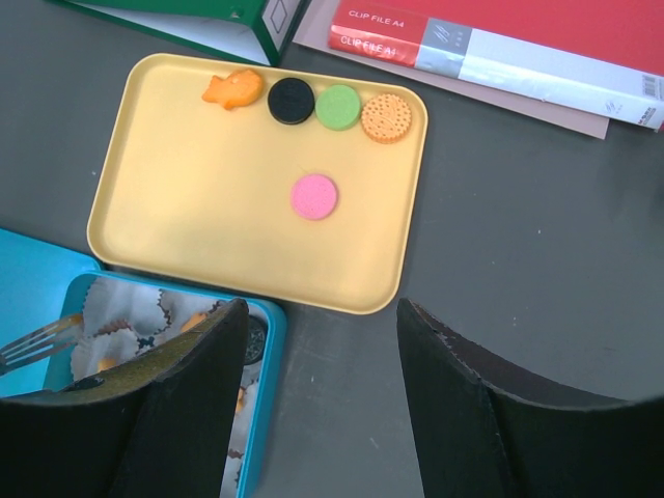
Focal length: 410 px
Suppose the blue tin lid gets packed so it sits right over the black cookie seen at x=292, y=101. In the photo, does the blue tin lid move left or right? Answer in JSON.
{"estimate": "right"}
If the pink cookie seen at x=314, y=194 and the blue tin lid were swept rightward together in the camera's view, which of the pink cookie seen at x=314, y=194 or the blue tin lid would be at the back, liable to be bumped from behind? Answer in JSON.
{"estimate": "the blue tin lid"}
